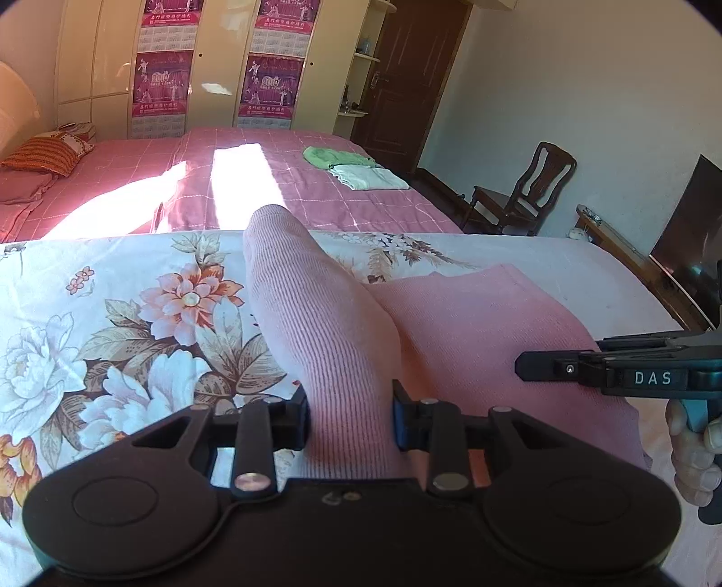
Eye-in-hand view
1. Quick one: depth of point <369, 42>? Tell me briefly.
Close to 2.1 meters.
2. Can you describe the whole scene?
A black gripper is holding up a piece of pink knit fabric over a surface covered with a pale floral sheet, and a second gripper is visible at the right. Behind it is a bed with pink bedding and some folded cloths on it. Further back are cream cabinets with calendar-like posters, a dark wooden door and a wooden chair.
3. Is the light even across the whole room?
No, bright patches of sunlight fall on the bed at the back while other areas are dimmer.
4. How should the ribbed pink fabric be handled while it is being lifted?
Grip it gently and move it slowly, so the knit doesn't stretch or snag.
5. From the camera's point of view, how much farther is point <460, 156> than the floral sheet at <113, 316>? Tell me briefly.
Estimated 2.6 meters.
